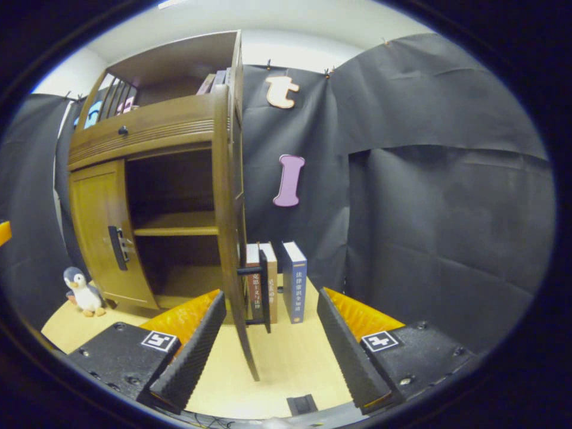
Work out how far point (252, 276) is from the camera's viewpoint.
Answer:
47 cm
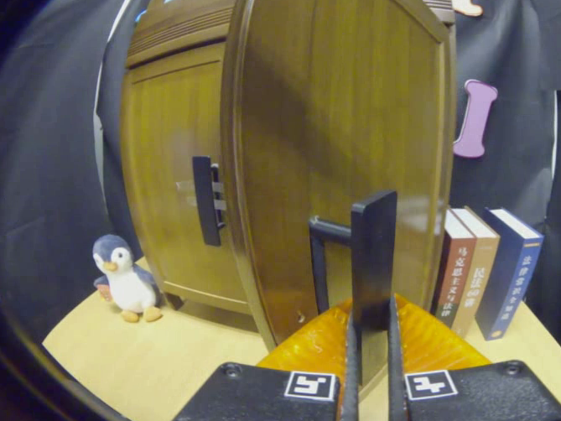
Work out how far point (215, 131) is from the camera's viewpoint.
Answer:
37 cm
